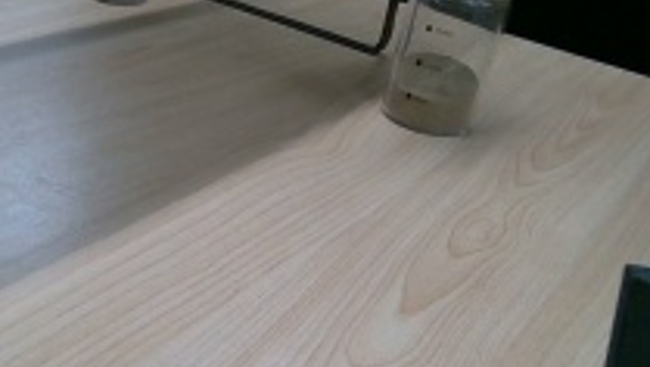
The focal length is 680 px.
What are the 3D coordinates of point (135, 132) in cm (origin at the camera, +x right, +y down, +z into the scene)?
(-12.8, -3.5, 45.2)

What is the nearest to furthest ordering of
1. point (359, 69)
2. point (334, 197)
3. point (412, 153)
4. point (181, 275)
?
point (181, 275), point (334, 197), point (412, 153), point (359, 69)

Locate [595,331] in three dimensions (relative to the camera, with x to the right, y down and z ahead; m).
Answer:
(0.133, 0.074, 0.355)

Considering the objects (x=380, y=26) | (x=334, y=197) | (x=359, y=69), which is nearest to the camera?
(x=334, y=197)

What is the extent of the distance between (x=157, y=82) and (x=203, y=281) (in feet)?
0.85

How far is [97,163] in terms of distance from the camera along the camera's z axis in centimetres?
40.5

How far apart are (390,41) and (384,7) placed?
0.14 metres

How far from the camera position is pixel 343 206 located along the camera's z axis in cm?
41.6

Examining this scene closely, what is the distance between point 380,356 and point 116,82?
327mm

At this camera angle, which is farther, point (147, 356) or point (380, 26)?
point (380, 26)

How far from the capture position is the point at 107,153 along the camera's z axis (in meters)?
0.42

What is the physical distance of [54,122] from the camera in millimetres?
442

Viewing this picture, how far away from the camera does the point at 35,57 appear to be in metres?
0.53

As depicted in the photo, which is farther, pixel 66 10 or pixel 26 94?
pixel 66 10

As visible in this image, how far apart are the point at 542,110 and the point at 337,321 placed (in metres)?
0.38

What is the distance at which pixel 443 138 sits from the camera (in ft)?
1.76

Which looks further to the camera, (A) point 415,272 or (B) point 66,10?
(B) point 66,10

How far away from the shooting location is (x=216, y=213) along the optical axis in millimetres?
382

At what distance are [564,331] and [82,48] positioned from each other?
436mm

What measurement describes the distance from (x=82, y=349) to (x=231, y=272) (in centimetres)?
9.2

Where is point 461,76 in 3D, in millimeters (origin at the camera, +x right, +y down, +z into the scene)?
(98, -77, 529)

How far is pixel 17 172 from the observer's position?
37.8 centimetres

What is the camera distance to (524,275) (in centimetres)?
38.7
